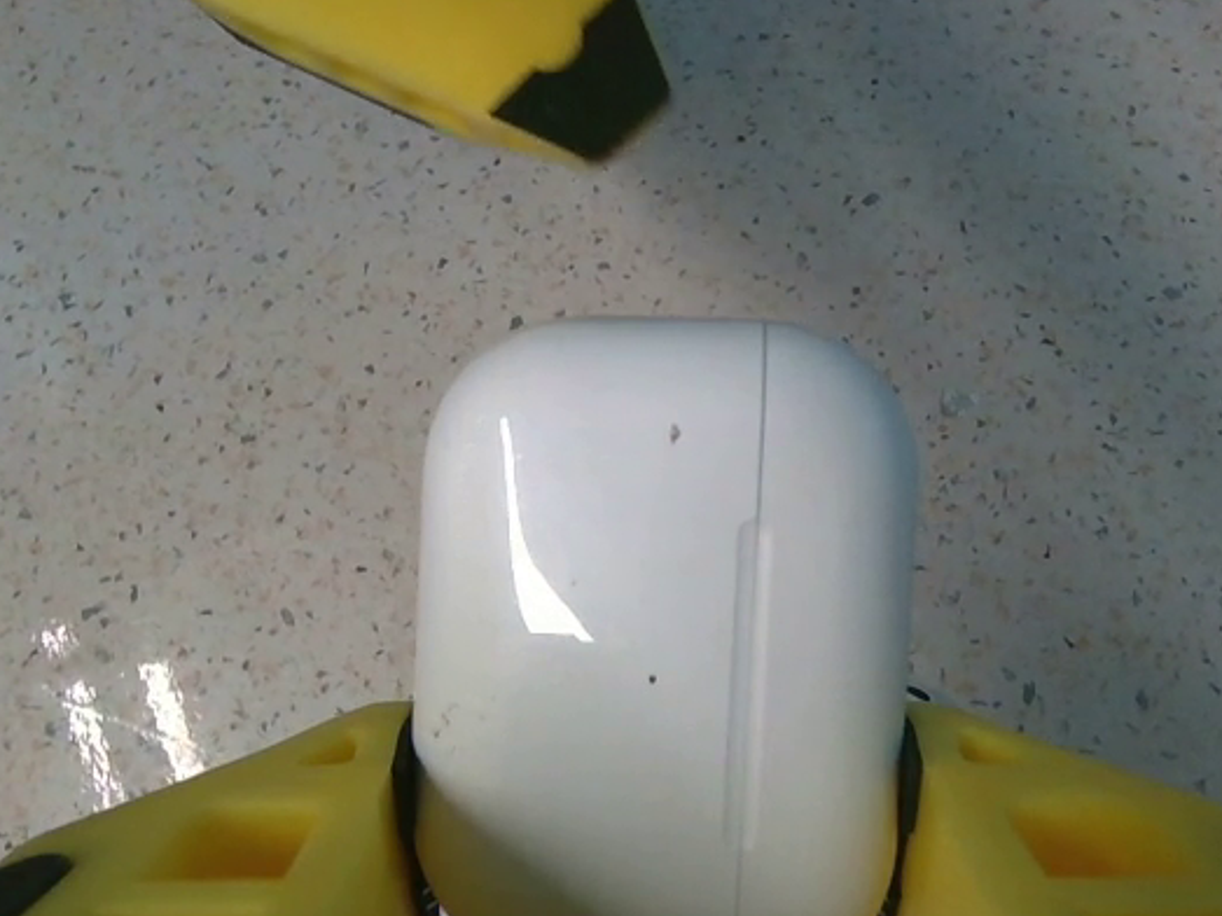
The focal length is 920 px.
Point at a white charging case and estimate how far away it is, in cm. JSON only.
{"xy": [669, 503], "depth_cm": 7.5}
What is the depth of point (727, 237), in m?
0.254
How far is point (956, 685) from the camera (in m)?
0.212
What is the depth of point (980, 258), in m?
0.252
